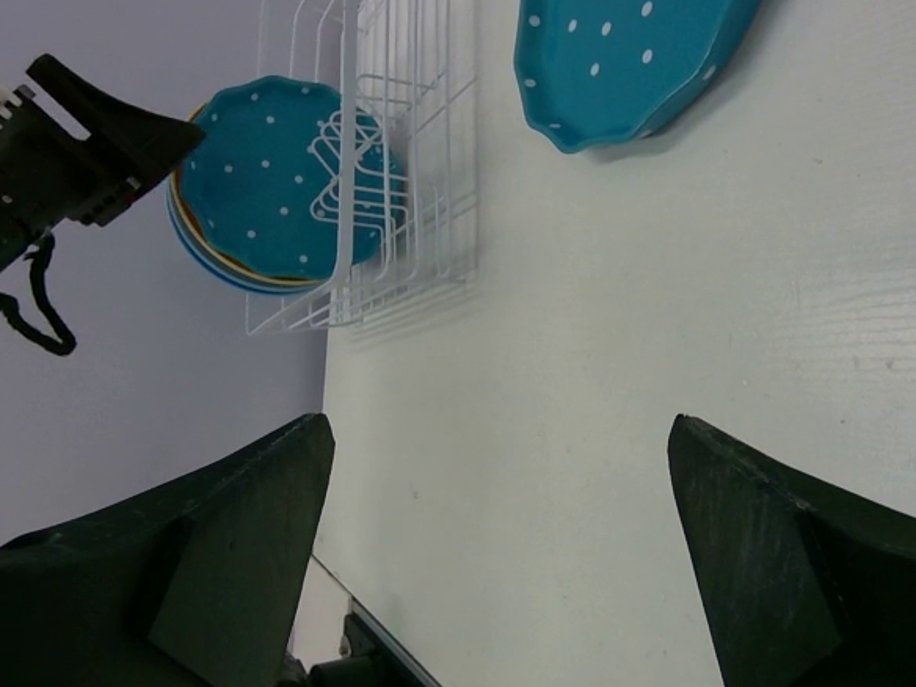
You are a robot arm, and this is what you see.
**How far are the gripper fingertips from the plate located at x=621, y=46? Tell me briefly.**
The plate located at x=621, y=46 is located 28.6 centimetres from the end effector's fingertips.

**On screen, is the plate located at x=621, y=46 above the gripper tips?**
Yes.

